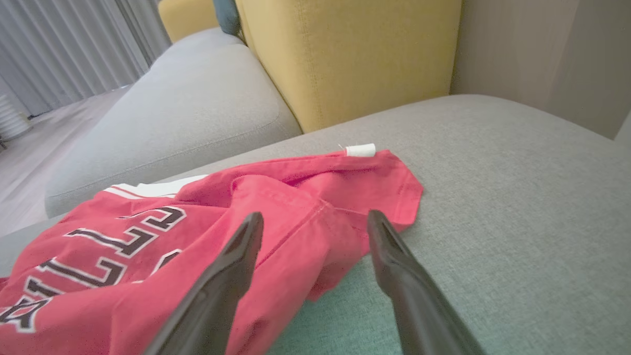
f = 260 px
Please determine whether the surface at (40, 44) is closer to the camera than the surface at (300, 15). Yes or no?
no
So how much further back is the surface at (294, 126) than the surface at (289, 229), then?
44.1 centimeters
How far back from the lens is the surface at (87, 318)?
12.5 centimeters
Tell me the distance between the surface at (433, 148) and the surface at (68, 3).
392.2 centimeters
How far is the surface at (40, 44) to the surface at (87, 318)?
408.9 centimeters
